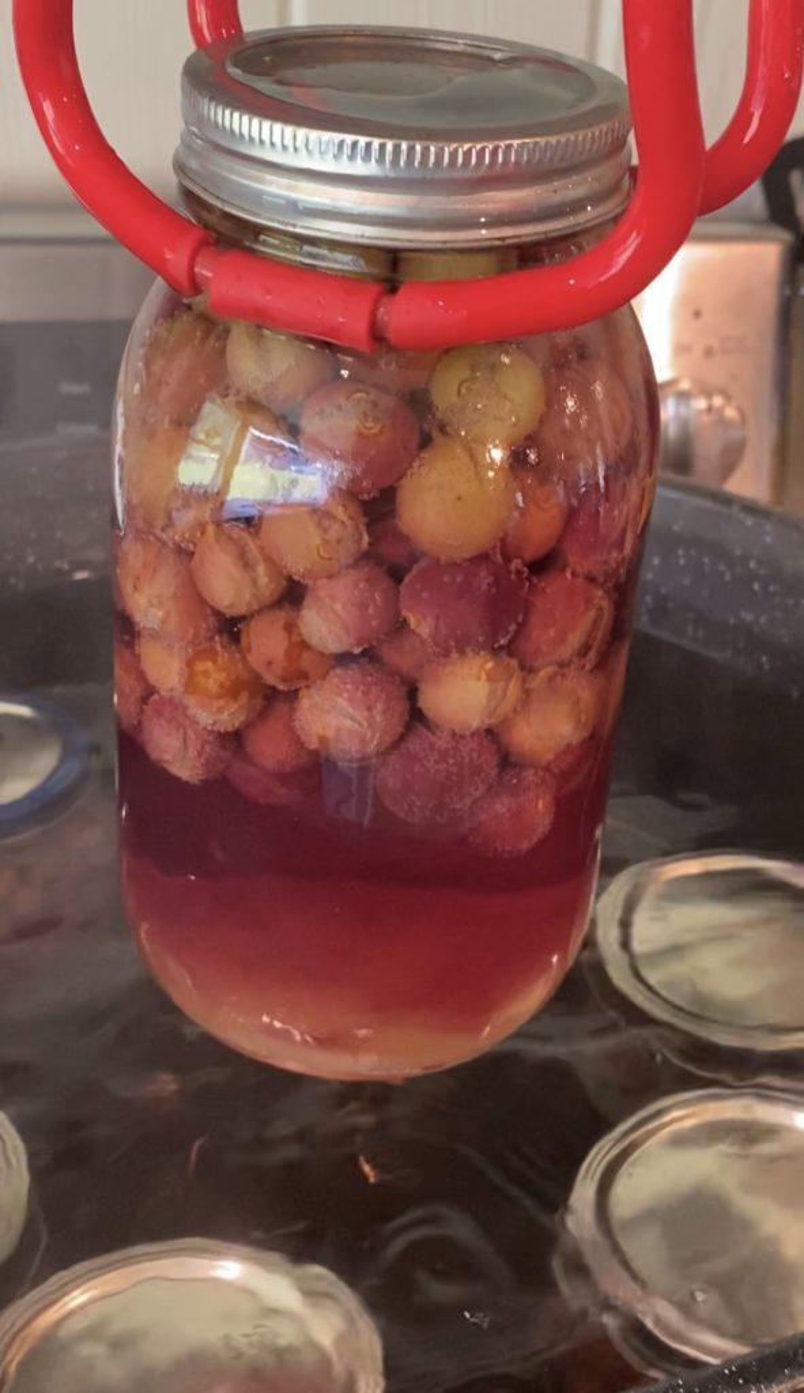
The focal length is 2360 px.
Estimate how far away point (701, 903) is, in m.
0.513
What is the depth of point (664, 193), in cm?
35.3
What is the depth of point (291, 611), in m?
0.394
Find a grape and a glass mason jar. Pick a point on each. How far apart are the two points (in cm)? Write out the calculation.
Grape: pixel (464, 601), depth ≈ 39.2 cm
Glass mason jar: pixel (376, 566), depth ≈ 39.0 cm
Difference across the image ≈ 1.6 cm
Depth difference = 39.2 - 39.0 = 0.2 cm
Total distance = √(difference across the image² + depth difference²) = √(1.6² + 0.2²) = 1.6 cm
